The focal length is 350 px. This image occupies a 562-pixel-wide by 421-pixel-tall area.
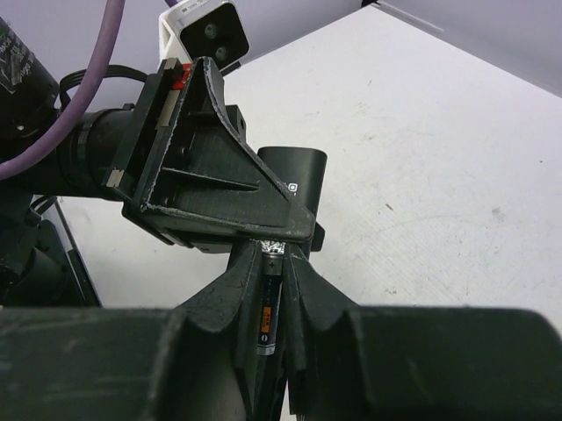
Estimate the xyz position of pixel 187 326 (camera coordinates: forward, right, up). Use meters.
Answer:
(0.039, -0.010, -0.013)

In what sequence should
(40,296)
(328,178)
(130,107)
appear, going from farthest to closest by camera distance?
(328,178) → (40,296) → (130,107)

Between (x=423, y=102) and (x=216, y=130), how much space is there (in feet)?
1.509

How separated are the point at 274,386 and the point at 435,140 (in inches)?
17.90

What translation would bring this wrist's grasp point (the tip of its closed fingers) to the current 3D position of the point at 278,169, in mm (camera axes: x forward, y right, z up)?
(33, 3, 40)

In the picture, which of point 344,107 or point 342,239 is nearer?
point 342,239

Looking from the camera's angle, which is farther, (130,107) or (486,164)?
(486,164)

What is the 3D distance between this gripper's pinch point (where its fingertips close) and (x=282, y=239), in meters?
0.014

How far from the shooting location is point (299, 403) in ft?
0.249

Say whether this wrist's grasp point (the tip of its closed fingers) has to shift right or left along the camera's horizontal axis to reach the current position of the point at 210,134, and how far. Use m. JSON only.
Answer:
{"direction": "left", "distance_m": 0.035}

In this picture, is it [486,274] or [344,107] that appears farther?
[344,107]

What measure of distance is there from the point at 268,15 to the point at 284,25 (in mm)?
48

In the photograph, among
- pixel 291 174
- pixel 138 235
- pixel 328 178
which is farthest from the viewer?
pixel 328 178

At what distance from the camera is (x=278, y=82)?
606 millimetres

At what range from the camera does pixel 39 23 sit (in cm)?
47.8

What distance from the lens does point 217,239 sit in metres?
0.189

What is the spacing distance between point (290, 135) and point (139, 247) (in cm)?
26.7

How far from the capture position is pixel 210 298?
0.283 feet

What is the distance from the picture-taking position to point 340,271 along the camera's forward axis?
39.1 cm

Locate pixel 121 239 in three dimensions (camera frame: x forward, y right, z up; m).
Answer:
(0.438, -0.200, -0.038)

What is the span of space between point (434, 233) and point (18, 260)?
16.86 inches

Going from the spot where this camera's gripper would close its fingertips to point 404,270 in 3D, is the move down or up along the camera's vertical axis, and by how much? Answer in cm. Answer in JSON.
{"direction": "down", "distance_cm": 5.0}

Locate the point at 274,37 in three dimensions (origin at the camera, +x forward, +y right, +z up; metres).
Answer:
(0.724, -0.010, 0.362)

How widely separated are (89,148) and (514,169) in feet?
1.624

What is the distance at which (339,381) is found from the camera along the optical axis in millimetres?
42

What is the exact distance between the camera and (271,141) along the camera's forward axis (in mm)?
520

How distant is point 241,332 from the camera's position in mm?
67
